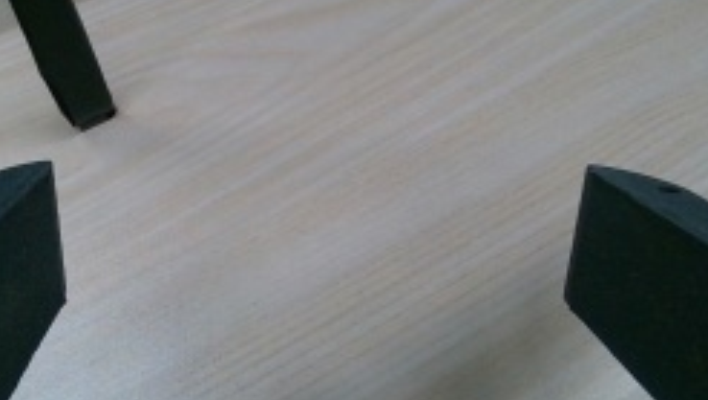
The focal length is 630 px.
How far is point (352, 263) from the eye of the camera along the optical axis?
18.1 cm

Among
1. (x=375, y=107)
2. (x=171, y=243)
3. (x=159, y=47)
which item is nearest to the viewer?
(x=171, y=243)

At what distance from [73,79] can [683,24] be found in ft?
0.717

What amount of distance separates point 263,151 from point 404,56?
0.068m

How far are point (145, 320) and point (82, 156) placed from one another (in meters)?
0.074

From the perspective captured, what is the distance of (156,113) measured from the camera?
8.79 inches

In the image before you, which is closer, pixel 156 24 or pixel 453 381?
pixel 453 381

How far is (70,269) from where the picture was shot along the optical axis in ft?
0.592

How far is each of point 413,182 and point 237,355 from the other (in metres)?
0.075

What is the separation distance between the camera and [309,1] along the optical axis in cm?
26.5

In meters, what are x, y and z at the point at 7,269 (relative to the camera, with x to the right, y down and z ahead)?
(-0.048, 0.010, 0.080)

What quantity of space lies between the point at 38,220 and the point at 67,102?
12.9 cm

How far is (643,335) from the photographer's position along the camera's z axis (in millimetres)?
93

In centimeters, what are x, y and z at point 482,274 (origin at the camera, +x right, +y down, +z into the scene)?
(3.4, 2.0, 17.7)

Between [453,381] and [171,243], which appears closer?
[453,381]

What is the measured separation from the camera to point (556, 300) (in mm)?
172

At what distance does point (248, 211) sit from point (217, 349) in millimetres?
46

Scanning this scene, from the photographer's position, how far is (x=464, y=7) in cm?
25.7

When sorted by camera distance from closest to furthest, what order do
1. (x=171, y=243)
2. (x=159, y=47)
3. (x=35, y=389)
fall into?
(x=35, y=389) → (x=171, y=243) → (x=159, y=47)

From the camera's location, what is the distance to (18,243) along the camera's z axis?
8.4cm

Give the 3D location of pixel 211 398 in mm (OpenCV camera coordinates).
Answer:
(-36, 50, 156)

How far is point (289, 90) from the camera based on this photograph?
0.228m

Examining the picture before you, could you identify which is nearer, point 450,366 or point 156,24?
point 450,366
